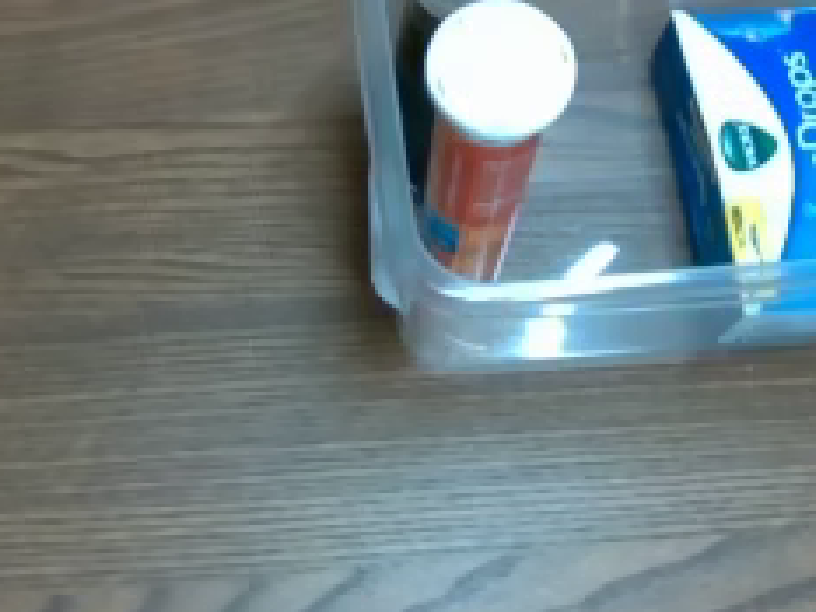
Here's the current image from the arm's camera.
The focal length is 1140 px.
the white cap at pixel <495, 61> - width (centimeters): 3.4
